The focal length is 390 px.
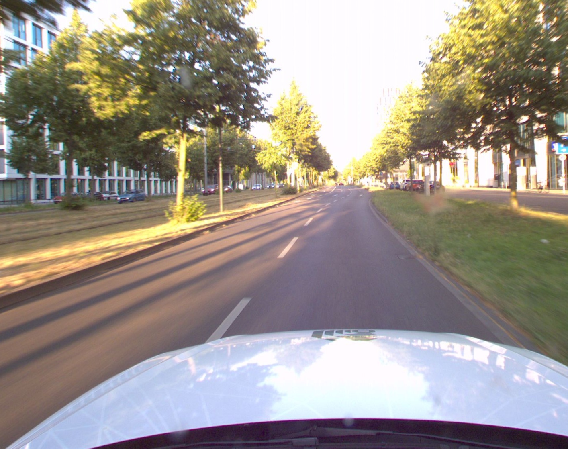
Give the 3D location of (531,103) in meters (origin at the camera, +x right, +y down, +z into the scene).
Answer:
(8.24, -3.95, 11.57)

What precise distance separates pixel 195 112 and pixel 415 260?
8.95 metres

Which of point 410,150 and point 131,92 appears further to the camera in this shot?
point 410,150

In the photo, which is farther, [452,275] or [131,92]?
[131,92]

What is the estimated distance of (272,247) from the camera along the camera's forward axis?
977cm

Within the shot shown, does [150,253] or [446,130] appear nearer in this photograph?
[150,253]

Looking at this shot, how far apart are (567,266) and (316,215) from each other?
1302 cm

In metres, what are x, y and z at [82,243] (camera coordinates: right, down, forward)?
(-4.73, 0.39, 10.29)

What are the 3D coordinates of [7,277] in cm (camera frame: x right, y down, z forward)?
(-400, 71, 650)

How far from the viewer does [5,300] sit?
5670mm

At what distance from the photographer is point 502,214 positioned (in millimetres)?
12535

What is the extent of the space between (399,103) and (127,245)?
1039 inches

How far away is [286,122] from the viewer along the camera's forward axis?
134 ft

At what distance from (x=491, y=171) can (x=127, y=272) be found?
48.6 meters

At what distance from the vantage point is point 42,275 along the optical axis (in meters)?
6.65

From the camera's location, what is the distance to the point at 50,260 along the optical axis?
26.4ft

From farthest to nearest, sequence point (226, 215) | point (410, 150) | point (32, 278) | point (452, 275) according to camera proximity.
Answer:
point (410, 150) → point (226, 215) → point (32, 278) → point (452, 275)

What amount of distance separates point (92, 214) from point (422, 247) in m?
20.5

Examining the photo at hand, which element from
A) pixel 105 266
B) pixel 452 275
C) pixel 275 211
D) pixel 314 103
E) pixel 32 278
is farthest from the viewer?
pixel 314 103

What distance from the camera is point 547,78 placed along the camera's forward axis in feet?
32.9

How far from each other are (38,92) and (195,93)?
16.1 m

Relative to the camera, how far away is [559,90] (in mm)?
10573

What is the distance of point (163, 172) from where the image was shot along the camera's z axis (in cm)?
5897
